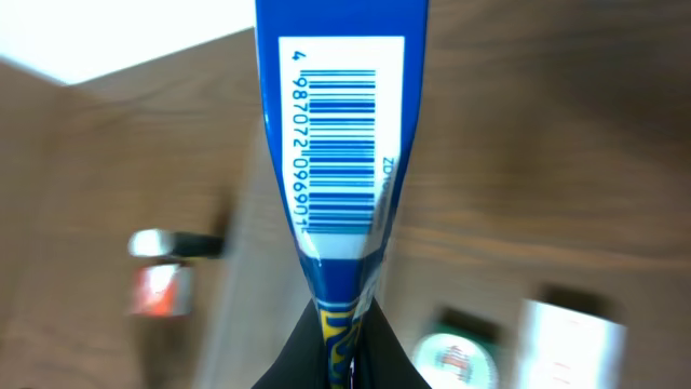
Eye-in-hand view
Q1. From the box at <340, 141>, how far is the point at <338, 94> (millimeters)?
A1. About 10 millimetres.

Q2. In this picture, how far from the camera is the point at <425, 123> (millimeters)?
A2. Around 386 millimetres.

Q3. For my depth test, please say which of the box at <340, 141> and the point at <260, 108> is the farther object.
A3. The point at <260, 108> is deeper.

Q4. What's the distance from my viewpoint to the point at <510, 108> (millimeters)?
A4. It's roughly 346 millimetres from the lens.

